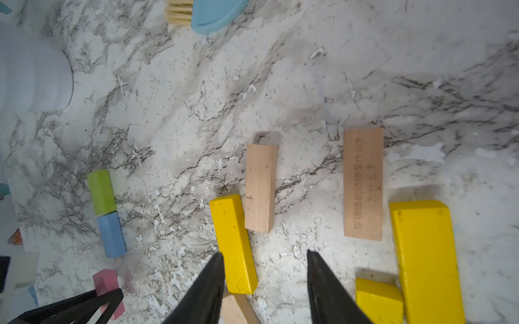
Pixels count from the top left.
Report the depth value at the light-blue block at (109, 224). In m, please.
The depth is 0.264 meters.
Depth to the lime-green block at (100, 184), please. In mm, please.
262 millimeters from the camera.
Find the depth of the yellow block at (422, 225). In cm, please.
Close to 11.8 centimeters.
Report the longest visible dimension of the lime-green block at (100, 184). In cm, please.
5.9 centimeters.
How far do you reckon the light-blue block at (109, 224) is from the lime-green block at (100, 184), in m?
I'd say 0.057 meters.
